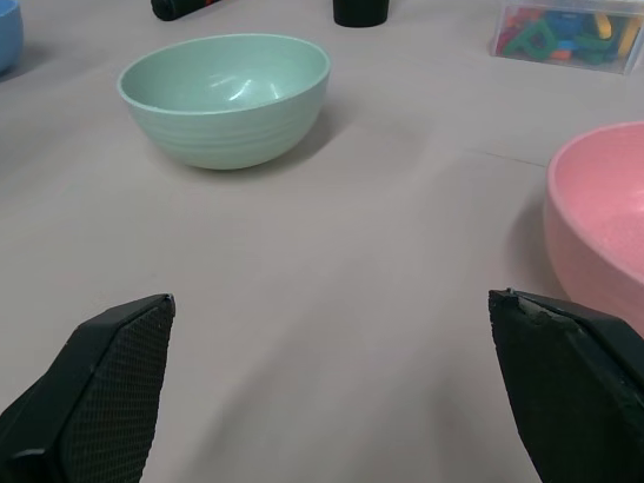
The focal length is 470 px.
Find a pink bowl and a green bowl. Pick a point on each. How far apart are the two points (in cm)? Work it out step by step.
Pink bowl: pixel (610, 179), depth ≈ 22.3 cm
Green bowl: pixel (225, 100), depth ≈ 33.6 cm
Offset in the image plane ≈ 21.7 cm
Depth offset = 33.6 - 22.3 = 11.3 cm
Distance = sqrt(offset in the image plane^2 + depth offset^2) = sqrt(21.7^2 + 11.3^2) = 24.5 cm
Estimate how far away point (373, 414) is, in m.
0.170
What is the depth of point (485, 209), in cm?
25.6
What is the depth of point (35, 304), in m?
0.222
